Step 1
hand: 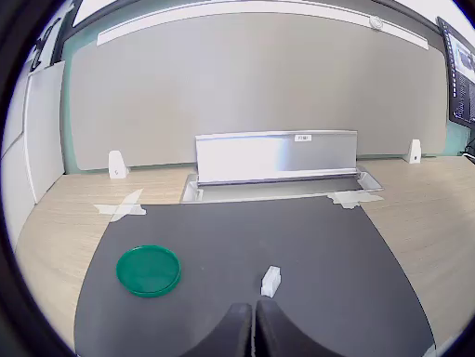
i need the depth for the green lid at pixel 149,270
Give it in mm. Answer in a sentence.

The green lid at pixel 149,270 has a depth from the camera of 274 millimetres.

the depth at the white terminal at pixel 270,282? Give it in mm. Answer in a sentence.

From where the picture was taken, the white terminal at pixel 270,282 is about 238 millimetres away.

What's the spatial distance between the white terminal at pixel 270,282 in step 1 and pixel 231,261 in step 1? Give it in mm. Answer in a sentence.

Measured point to point, the white terminal at pixel 270,282 in step 1 and pixel 231,261 in step 1 are 67 millimetres apart.

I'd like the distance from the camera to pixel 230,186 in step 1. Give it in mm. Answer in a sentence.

The picture puts pixel 230,186 in step 1 at a depth of 478 millimetres.

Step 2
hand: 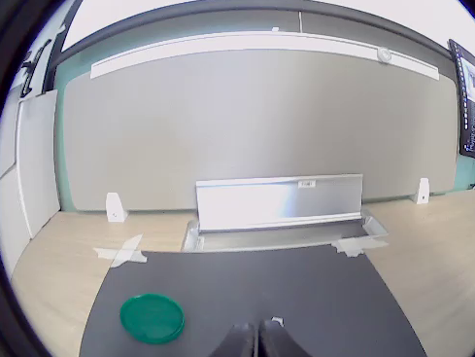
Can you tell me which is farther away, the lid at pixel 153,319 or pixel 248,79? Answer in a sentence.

Of the lid at pixel 153,319 and pixel 248,79, the one sitting further away is pixel 248,79.

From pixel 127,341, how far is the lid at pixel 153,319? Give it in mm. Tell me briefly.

Pixel 127,341 and the lid at pixel 153,319 are 57 millimetres apart.

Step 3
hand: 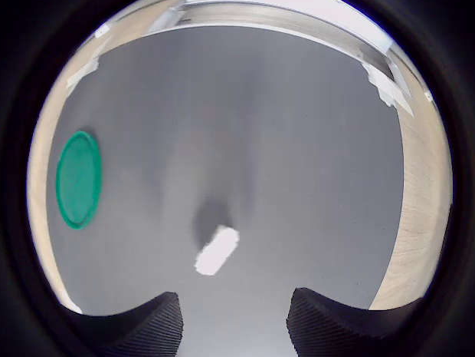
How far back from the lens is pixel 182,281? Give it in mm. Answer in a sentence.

From the viewpoint of this photo, pixel 182,281 is 125 millimetres away.

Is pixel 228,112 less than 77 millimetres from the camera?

No

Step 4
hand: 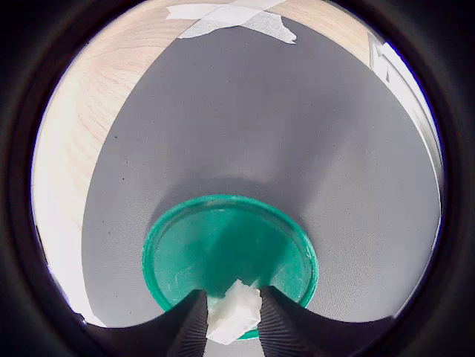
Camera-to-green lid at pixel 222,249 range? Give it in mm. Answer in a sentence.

The green lid at pixel 222,249 lies at roughly 88 millimetres from the camera.

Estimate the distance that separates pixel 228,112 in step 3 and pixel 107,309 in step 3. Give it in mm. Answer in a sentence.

distance from pixel 228,112 in step 3 to pixel 107,309 in step 3 is roughly 214 millimetres

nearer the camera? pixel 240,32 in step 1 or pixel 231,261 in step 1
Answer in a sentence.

Between pixel 240,32 in step 1 and pixel 231,261 in step 1, the one more in the foreground is pixel 231,261 in step 1.

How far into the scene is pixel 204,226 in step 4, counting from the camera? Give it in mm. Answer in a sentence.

Measured from the camera, pixel 204,226 in step 4 is 88 millimetres away.

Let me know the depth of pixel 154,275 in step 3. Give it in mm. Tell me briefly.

Pixel 154,275 in step 3 is at a depth of 125 millimetres.

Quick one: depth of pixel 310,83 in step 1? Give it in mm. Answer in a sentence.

The distance from the camera to pixel 310,83 in step 1 comes out to 465 millimetres.

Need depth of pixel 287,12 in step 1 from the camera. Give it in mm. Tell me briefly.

The depth of pixel 287,12 in step 1 is 409 millimetres.

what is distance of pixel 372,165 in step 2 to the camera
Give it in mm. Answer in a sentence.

Pixel 372,165 in step 2 appears at a camera distance of 506 millimetres.

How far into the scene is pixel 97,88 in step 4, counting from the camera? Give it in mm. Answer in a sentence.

Seen from the camera, pixel 97,88 in step 4 lies at a depth of 91 millimetres.

